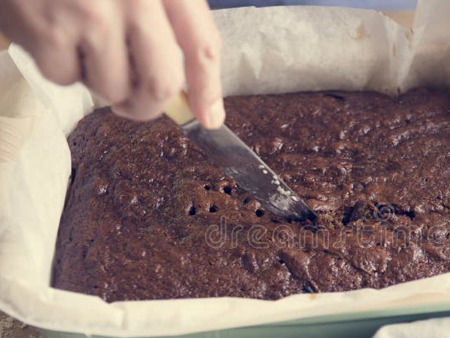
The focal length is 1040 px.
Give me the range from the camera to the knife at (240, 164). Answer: 20.2 inches from the camera.
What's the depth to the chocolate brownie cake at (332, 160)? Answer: The camera is 22.3 inches from the chocolate brownie cake at (332, 160).
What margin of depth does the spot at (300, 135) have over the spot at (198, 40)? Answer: My estimate is 6.5 inches.
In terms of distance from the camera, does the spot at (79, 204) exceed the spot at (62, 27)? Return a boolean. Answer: True
